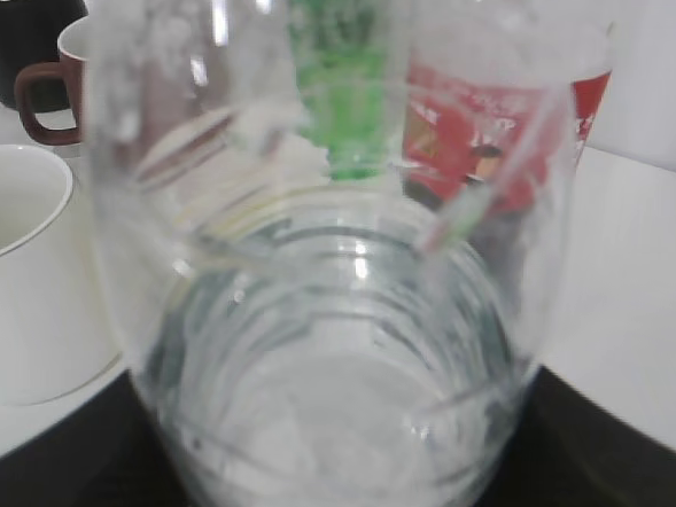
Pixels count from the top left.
As for the spot at pixel <565, 255> and the spot at pixel <43, 468>, the farther away is the spot at pixel <565, 255>.
Along the camera's viewing axis, the spot at pixel <171, 457> is 8.6 cm out.
The estimated distance from the spot at pixel <171, 457> to the spot at pixel <158, 468> is 0.7 cm.
